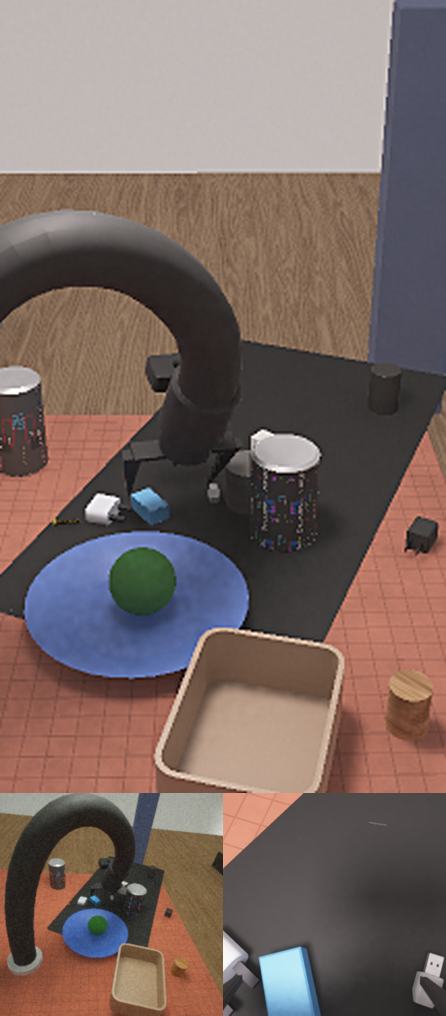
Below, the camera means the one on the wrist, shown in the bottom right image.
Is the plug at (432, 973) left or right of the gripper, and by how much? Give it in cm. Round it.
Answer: That's 6 cm right.
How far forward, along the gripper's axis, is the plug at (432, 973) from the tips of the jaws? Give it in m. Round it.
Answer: Approx. 0.01 m.
